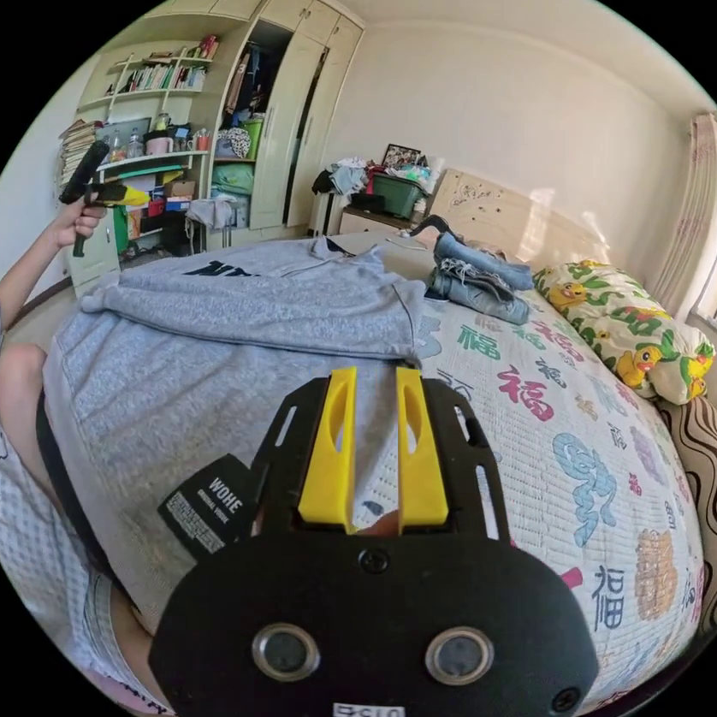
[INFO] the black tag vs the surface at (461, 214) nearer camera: the black tag
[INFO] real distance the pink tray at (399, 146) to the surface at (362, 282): no pink tray visible
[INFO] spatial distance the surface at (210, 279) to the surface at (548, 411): 0.729 metres
